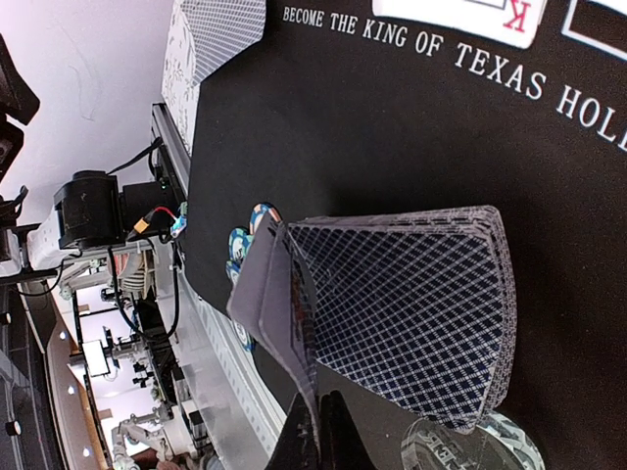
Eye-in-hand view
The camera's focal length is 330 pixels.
### What's the depth of the spot at pixel (x=481, y=373) in this frame? A rough figure will do. Tell me briefly.
The depth is 3 in.

### What's the depth of the spot at pixel (x=113, y=366) in this frame? A rough figure will do. Tell me briefly.
Roughly 116 in from the viewpoint.

### What's the spatial distance between the spot at pixel (x=481, y=373) and the spot at pixel (x=565, y=128)? A rough figure will do. Tell me briefly.
Best guess: 3 in.

### What's the as-the-crow-flies distance from the spot at pixel (x=427, y=307) to the spot at pixel (x=129, y=188)? A rough figure will do. Tell me briefly.
Close to 14 in.

### I'm wondering how far the spot at pixel (x=339, y=123) is from the spot at pixel (x=113, y=366). A rough figure will do. Tell me briefly.
Estimated: 152 in.

### How much distance separates the camera from the spot at pixel (x=129, y=188)? A rough figure will do. Tell me briefly.
About 14 in from the camera.

